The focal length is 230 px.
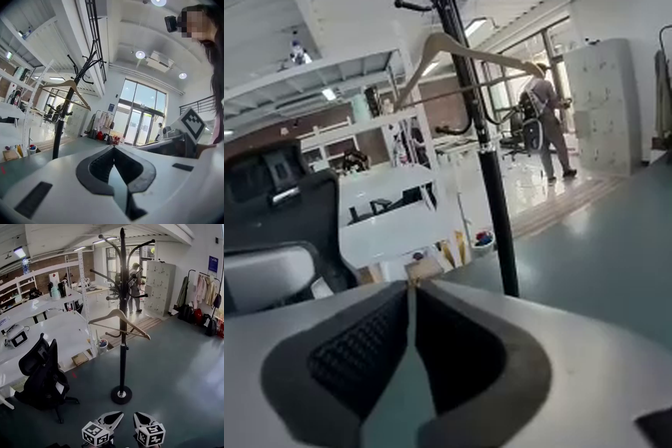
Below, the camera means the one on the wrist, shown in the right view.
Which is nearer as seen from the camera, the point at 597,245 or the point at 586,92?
the point at 597,245

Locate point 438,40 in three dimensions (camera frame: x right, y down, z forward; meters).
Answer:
(-0.008, -0.417, 0.430)

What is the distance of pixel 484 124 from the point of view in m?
0.55

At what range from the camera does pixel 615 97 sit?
8.176ft

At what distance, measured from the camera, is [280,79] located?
0.94m

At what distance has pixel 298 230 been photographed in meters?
0.72

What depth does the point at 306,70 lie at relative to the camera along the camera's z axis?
977mm

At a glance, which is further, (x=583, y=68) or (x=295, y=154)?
(x=583, y=68)

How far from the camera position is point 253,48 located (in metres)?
1.70

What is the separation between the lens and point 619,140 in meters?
2.78

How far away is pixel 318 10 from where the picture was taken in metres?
1.55

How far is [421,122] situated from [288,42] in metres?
2.57

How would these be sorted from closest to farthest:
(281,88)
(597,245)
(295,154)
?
(295,154), (281,88), (597,245)

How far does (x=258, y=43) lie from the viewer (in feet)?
5.41

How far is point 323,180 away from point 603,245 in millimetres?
1793

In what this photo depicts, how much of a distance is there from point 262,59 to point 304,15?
1.30 metres

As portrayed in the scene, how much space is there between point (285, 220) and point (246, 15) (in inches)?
92.87

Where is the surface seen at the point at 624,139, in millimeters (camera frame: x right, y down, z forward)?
(2428, -997, 2682)

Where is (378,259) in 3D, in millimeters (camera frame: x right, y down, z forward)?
(-461, 251, 1552)

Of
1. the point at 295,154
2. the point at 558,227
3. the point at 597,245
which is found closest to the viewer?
the point at 295,154

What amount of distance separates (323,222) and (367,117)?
2.473 ft

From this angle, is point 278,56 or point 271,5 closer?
point 271,5

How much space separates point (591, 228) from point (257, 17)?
11.979ft
